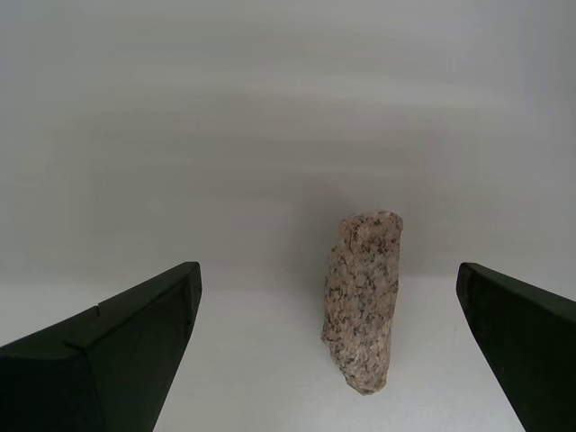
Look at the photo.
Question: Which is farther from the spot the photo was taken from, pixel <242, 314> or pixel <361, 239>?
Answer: Pixel <242, 314>.

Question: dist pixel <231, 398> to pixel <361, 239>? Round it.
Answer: 4 inches.

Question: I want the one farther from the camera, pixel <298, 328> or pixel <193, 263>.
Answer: Pixel <298, 328>.

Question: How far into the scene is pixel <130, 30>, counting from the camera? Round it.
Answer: 6 inches.

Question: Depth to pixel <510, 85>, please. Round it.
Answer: 6 inches.

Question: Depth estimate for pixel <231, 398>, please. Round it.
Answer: 6 inches.

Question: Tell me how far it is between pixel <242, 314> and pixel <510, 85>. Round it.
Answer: 6 inches.

